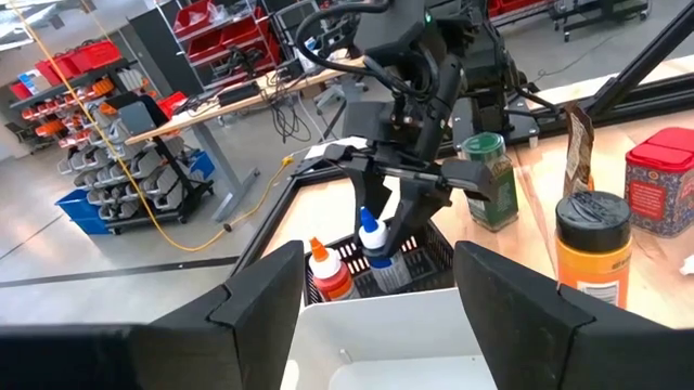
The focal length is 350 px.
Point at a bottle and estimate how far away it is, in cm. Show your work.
Pixel: (333, 282)
Edge pixels: (312, 277), (343, 264)
Size in pixels = √((343 − 312)² + (277 − 264)²) = 34 px
Real size ≈ 3.1 cm
Depth = focal length × real size ÷ size in pixels = 350 × 3.1 ÷ 34 = 31.9 cm
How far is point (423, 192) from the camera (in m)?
0.31
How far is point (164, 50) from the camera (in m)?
4.57
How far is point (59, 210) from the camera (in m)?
4.03
